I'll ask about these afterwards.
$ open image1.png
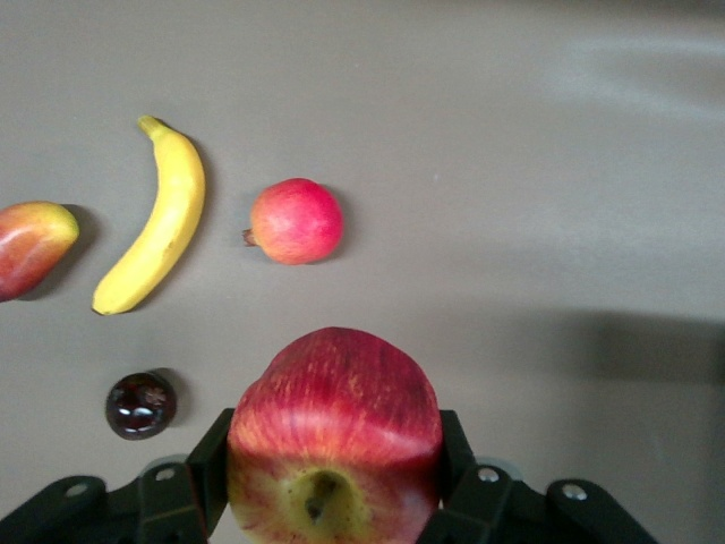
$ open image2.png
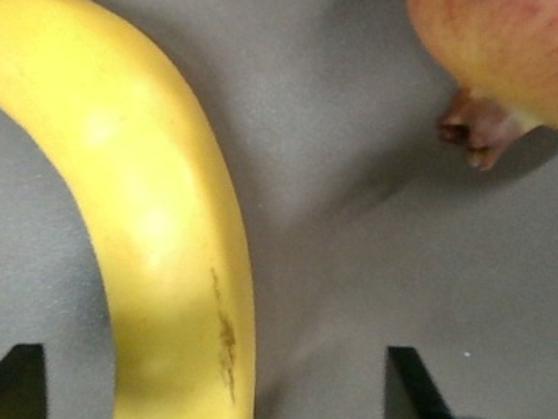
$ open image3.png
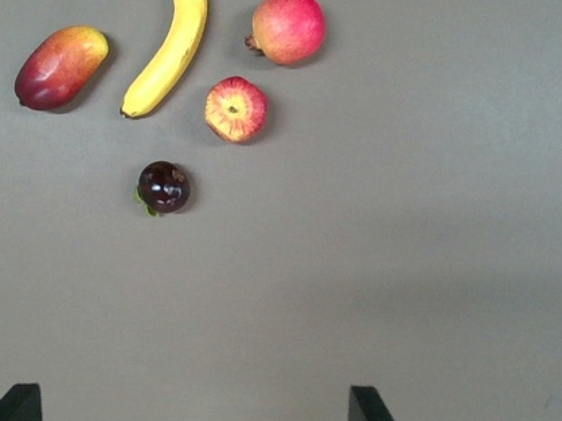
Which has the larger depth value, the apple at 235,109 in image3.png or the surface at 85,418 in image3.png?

the surface at 85,418 in image3.png

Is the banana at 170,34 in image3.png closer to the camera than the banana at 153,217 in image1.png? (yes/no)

no

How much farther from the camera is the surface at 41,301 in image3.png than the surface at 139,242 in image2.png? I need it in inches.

20 inches

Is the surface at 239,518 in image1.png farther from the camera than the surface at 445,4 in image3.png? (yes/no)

no

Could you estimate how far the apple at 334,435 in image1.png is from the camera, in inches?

5 inches

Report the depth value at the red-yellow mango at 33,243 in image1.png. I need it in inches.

15 inches

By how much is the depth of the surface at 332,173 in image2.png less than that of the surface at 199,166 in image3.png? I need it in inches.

18 inches

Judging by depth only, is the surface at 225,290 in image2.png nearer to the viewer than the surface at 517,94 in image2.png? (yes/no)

no

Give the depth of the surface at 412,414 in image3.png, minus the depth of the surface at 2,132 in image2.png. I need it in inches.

19 inches

